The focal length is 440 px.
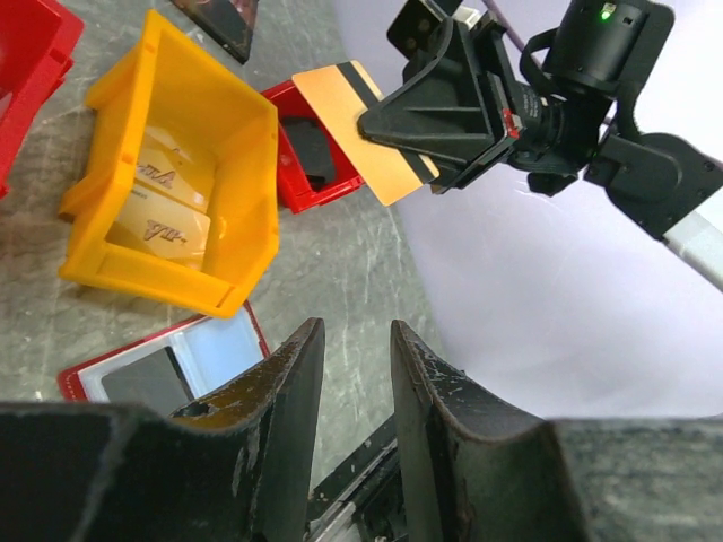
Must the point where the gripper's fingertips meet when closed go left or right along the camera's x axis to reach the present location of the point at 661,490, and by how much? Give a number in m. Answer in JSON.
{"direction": "right", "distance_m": 0.019}

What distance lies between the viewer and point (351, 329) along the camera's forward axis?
0.518 meters

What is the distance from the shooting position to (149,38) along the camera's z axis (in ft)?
0.922

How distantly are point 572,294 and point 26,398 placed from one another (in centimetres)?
65.0

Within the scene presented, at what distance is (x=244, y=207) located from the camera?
13.71 inches

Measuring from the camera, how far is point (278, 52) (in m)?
0.560

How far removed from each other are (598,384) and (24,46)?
2.434ft

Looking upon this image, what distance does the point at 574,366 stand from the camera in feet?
2.196

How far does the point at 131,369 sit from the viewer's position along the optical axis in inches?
10.96

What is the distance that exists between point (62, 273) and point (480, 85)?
0.269 metres

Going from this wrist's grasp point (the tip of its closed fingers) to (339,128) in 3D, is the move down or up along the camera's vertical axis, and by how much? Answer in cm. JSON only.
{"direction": "up", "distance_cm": 9.5}

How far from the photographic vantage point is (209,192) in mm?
374

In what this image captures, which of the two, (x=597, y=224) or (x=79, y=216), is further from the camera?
(x=597, y=224)

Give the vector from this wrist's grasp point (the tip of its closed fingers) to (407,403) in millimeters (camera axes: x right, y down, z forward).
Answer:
(8, 8, -59)

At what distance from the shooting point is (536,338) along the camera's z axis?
0.692 metres

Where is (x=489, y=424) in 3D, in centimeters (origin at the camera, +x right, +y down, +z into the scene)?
(1.9, 2.3, 6.6)

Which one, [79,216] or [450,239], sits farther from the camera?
[450,239]

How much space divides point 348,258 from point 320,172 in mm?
112

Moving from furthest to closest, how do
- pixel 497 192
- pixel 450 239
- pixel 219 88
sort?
pixel 450 239
pixel 497 192
pixel 219 88

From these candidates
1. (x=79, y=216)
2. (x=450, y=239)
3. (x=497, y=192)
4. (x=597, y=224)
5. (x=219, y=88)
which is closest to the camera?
(x=79, y=216)

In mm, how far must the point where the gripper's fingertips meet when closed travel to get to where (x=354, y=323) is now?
380

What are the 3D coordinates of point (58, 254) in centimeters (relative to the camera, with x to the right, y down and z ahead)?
(-18.8, -1.2, 27.2)

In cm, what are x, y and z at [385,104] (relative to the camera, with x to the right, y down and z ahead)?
(1.4, -9.5, 24.7)

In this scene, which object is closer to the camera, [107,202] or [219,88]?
[107,202]

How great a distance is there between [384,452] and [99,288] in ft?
1.111

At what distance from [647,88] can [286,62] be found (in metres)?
0.475

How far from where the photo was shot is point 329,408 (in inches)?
17.51
